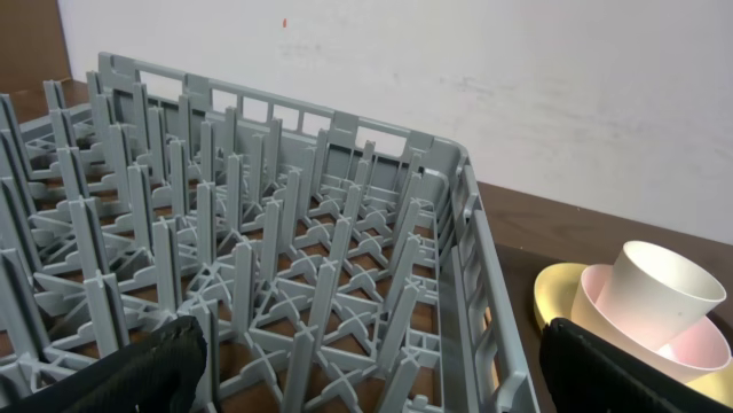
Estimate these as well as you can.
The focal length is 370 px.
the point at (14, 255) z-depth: 19.0 cm
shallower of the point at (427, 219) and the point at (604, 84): the point at (427, 219)
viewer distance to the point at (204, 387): 21.8 cm
